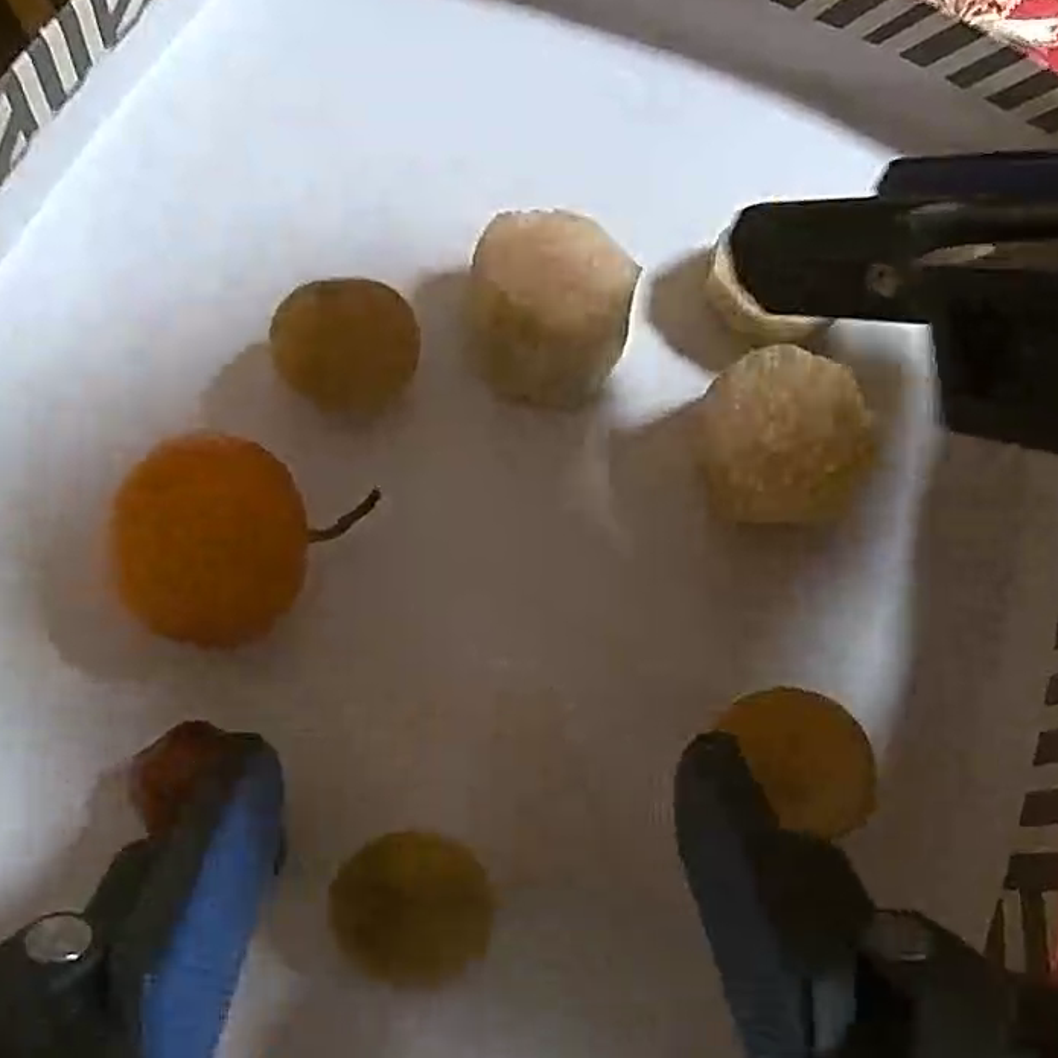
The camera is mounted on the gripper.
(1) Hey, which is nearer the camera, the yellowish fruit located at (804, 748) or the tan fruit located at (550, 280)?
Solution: That's the yellowish fruit.
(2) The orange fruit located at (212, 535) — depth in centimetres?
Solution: The orange fruit located at (212, 535) sits about 13.3 cm away.
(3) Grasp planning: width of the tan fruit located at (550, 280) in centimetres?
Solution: Best guess: 2.9 cm.
